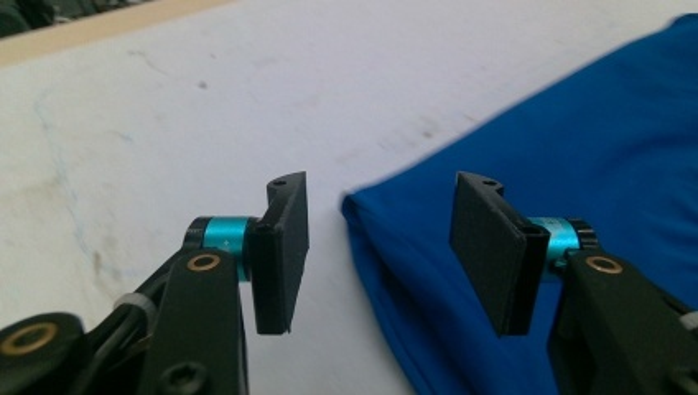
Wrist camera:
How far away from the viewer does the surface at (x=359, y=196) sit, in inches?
~7.1in.

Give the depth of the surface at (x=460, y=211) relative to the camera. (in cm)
~11.0cm.

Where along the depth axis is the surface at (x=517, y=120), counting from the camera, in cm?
~21.4cm.

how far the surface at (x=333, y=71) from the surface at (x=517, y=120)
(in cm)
~12.4cm.

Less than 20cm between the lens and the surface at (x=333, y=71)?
No.

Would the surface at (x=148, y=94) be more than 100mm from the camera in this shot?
Yes.

